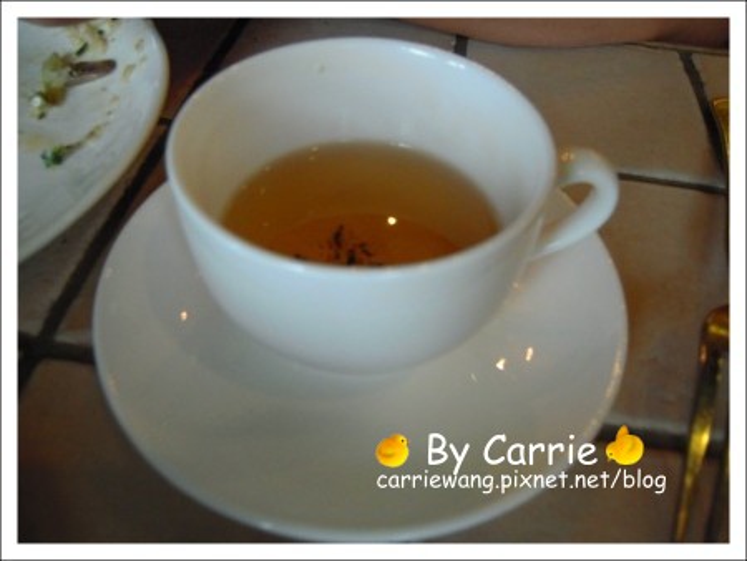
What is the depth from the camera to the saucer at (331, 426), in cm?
18.7
